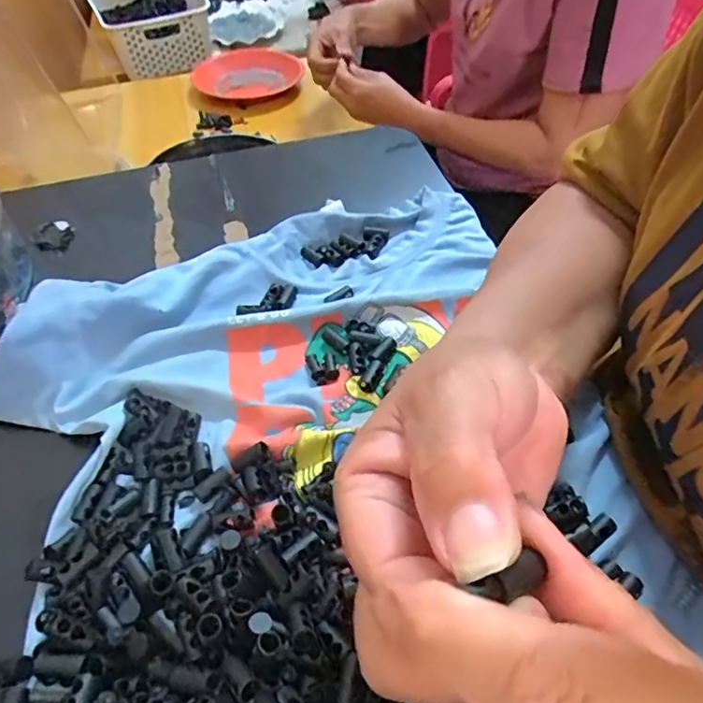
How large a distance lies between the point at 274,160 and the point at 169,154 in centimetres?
32.2

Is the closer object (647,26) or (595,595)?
(595,595)

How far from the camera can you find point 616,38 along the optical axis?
24.89 inches

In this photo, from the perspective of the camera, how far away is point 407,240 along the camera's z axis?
0.374 m

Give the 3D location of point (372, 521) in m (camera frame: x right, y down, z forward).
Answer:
(0.006, 0.047, 0.149)

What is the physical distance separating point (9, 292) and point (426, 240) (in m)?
0.276

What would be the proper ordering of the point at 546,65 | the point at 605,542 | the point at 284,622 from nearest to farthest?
1. the point at 284,622
2. the point at 605,542
3. the point at 546,65

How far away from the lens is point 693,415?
0.207 metres

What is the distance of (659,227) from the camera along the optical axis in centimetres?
25.1

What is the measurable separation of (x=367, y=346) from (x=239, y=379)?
76 millimetres

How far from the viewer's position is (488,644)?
0.099 m

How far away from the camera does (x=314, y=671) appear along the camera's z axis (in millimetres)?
198

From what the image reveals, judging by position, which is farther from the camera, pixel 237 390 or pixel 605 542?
pixel 237 390

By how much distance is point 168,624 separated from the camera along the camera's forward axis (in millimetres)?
211

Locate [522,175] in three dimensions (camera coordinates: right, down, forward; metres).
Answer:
(0.263, -0.272, 0.834)

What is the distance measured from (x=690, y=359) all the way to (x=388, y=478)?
0.137 m

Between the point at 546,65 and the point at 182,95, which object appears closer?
the point at 546,65

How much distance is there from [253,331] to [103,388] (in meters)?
0.087

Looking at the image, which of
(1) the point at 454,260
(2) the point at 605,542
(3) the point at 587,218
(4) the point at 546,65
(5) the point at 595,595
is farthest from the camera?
(4) the point at 546,65

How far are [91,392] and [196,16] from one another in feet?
3.419

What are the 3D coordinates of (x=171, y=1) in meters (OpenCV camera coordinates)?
(-0.410, -0.799, 1.237)

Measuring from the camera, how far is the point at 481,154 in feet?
2.663

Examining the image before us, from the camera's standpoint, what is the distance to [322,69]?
81.8 centimetres
